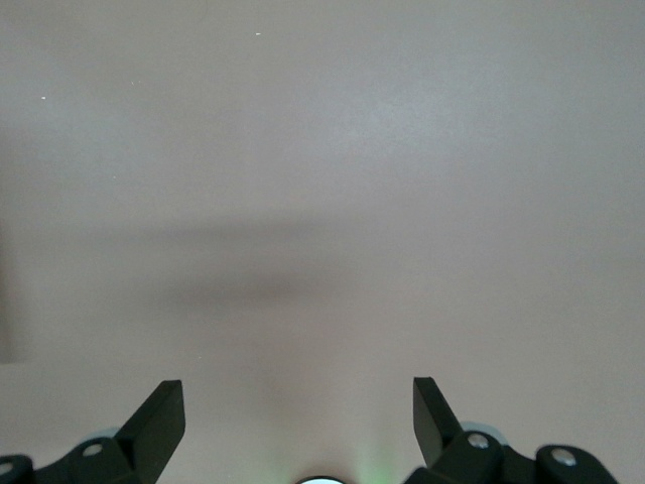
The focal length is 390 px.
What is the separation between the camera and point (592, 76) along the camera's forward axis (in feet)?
1.804

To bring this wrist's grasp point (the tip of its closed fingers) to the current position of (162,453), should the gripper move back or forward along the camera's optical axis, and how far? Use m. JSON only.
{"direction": "back", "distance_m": 0.036}

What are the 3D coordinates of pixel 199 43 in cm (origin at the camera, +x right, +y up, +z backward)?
(-18.3, 28.9, -56.1)

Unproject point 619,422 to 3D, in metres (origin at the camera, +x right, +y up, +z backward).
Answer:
(0.498, -0.304, -0.655)

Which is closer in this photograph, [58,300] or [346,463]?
[58,300]

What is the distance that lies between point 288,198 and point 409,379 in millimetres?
362

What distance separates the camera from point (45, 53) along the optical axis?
57.1cm

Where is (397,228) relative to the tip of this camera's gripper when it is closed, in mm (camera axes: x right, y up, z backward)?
(123, 83, -440)

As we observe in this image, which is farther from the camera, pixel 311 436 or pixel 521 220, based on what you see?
pixel 311 436

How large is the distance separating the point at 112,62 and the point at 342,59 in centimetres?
33.8

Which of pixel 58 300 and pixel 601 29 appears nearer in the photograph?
pixel 601 29

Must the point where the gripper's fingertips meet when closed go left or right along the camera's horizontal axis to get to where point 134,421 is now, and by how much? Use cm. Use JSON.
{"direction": "left", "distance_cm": 4.7}

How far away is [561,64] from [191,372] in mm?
747

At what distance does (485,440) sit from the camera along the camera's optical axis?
0.332 feet

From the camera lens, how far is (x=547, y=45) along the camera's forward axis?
54.4cm

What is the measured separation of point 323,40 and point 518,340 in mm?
555

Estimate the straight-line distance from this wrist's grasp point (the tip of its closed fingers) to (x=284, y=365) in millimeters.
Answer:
517

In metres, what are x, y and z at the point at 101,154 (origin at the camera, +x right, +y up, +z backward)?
(-0.345, 0.137, -0.597)

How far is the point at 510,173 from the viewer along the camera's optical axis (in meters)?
0.581

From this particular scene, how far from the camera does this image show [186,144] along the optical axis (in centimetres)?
59.0

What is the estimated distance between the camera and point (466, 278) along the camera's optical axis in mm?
616

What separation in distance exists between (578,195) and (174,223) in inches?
24.51

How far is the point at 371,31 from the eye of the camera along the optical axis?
1.802 ft

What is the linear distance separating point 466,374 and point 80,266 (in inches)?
26.07

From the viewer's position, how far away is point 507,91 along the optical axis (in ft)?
1.831
